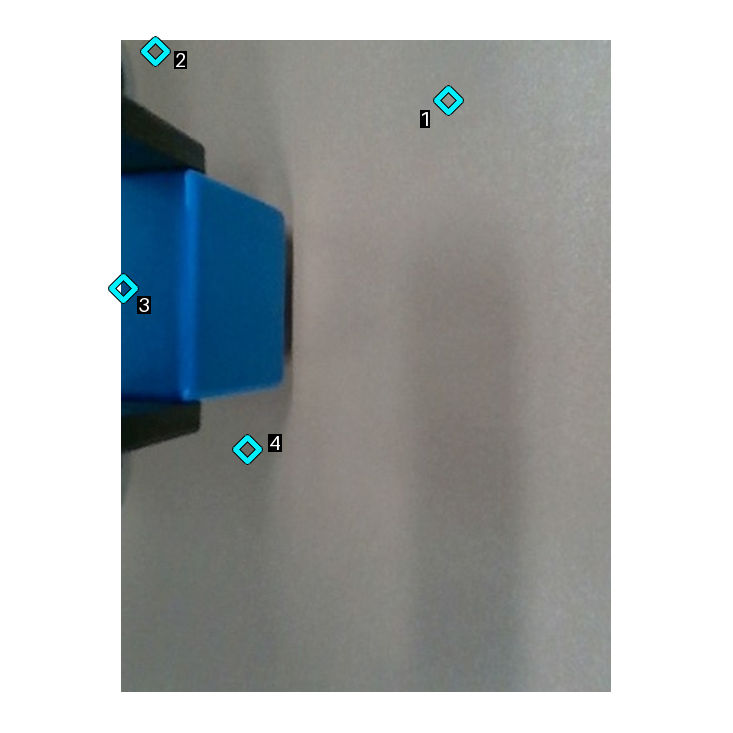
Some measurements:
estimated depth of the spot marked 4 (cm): 21
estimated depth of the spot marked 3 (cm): 15
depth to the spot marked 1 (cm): 19
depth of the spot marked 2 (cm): 21
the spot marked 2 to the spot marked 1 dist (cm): 9
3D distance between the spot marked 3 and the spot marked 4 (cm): 7
